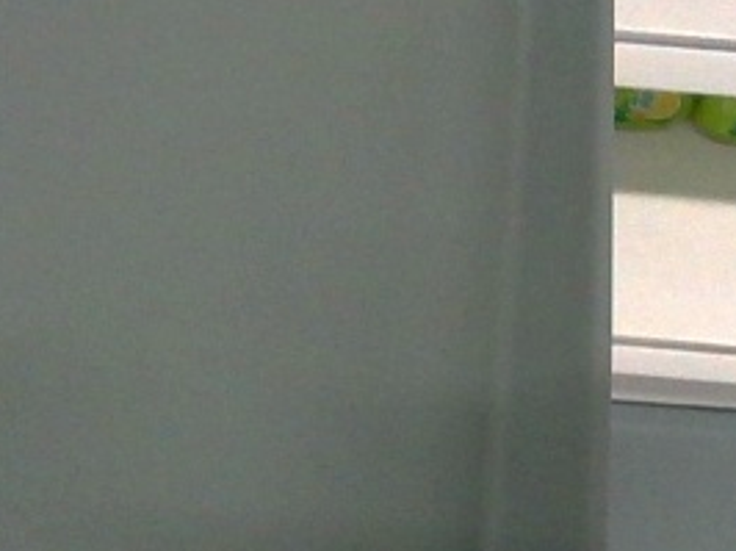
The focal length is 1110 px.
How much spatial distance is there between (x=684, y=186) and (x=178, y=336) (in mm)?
802

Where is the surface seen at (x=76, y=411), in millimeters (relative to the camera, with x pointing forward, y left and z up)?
(114, 29, -14)

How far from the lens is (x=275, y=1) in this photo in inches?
5.60

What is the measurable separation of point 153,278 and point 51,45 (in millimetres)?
35

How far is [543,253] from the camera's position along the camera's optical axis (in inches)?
4.84

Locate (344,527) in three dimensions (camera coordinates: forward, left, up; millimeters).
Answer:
(109, 2, -25)

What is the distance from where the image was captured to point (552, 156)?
131 mm

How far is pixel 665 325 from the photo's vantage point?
81.2 centimetres

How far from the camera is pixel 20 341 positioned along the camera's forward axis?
11.7cm

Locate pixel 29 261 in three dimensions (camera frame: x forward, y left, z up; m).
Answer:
(0.121, 0.036, 0.001)

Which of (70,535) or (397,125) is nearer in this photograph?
(70,535)

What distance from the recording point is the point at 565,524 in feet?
0.33

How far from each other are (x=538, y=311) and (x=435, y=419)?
0.055ft

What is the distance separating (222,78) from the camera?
0.14 m

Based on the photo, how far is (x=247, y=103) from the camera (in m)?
0.13

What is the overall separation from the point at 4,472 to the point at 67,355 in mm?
14

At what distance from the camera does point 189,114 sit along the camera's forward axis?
5.20 inches

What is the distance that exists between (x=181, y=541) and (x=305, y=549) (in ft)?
0.04
